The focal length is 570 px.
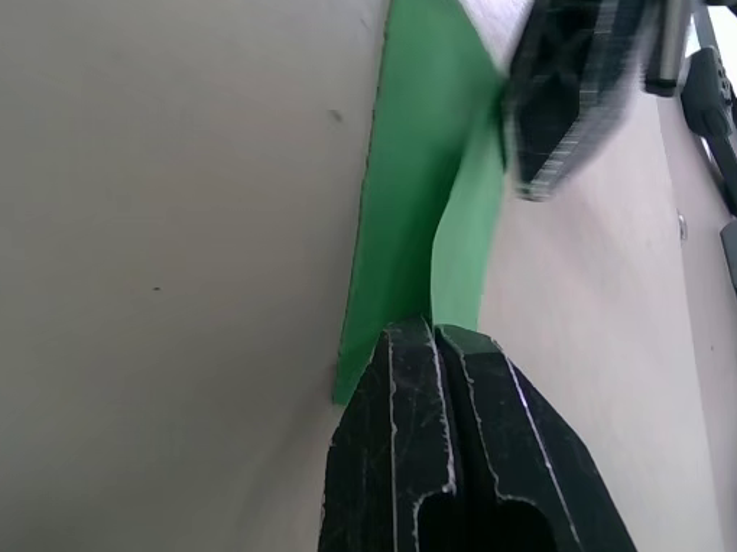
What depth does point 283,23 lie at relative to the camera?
0.12 m

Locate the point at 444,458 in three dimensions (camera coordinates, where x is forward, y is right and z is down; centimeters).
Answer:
(6.1, 0.8, 2.0)

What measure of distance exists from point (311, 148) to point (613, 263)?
0.17m

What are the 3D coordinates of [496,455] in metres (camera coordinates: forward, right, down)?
(0.061, 0.014, 0.019)

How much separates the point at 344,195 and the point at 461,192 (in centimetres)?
3.1

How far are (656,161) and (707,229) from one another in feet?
0.44

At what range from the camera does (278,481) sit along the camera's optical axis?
0.303 feet

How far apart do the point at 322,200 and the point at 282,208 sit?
0.01 metres

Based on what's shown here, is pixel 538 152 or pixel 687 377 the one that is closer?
pixel 538 152

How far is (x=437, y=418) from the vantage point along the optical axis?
0.215ft

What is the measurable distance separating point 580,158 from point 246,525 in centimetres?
9.8

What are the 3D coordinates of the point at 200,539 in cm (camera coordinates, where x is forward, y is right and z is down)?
(8.2, -2.4, 3.7)

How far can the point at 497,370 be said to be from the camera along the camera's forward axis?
2.87 inches

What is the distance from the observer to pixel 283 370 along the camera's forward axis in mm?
99

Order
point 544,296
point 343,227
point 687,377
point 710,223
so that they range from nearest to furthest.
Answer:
point 343,227 → point 544,296 → point 687,377 → point 710,223

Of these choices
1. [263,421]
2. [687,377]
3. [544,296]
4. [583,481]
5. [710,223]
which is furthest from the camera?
[710,223]

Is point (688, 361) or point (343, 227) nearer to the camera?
point (343, 227)

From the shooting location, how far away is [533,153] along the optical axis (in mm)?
122

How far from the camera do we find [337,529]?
0.06m

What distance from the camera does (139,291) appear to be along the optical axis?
3.30 inches

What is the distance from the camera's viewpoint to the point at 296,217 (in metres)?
0.11

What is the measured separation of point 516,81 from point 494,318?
0.06 meters
